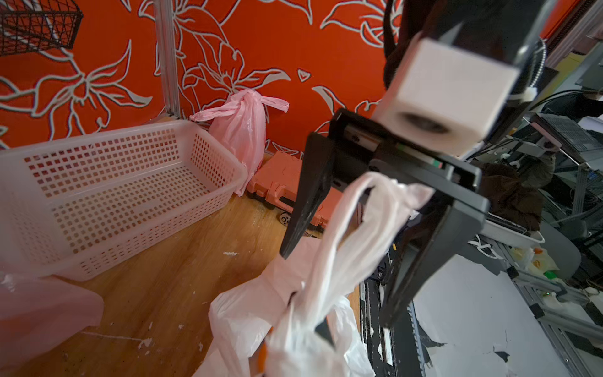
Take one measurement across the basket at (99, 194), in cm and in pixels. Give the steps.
Actual size ≈ 25.7 cm
Edge pixels: (108, 131), (130, 257)
Apparent size = √((130 - 108)² + (257 - 131)²) = 128 px
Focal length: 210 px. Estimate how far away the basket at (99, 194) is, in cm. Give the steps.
Distance from the camera = focal length × actual size / apparent size = 210 × 25.7 / 128 = 42.2 cm
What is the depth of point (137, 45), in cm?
59.1
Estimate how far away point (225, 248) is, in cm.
45.1
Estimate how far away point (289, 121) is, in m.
0.76
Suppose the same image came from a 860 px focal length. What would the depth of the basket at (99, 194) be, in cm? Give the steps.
Distance from the camera = focal length × actual size / apparent size = 860 × 25.7 / 128 = 172.7 cm
